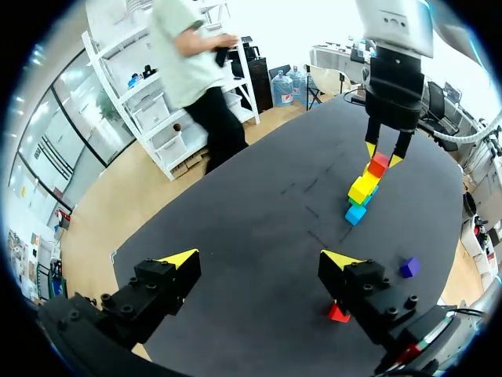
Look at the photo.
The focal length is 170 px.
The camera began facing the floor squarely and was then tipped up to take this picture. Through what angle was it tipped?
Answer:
approximately 37 deg
